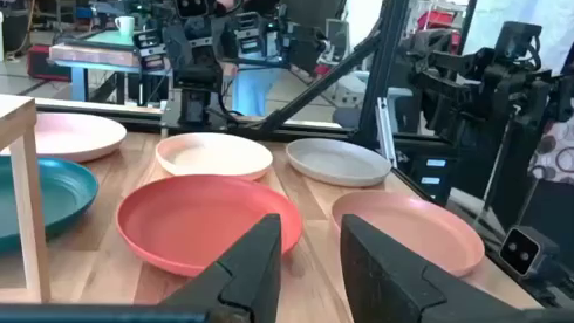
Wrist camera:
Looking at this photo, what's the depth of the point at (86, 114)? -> Depth: 74.3 centimetres.
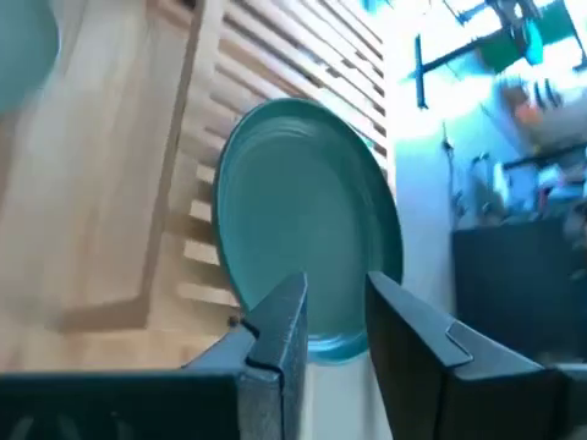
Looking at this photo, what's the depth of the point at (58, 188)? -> Depth: 36.0 centimetres.
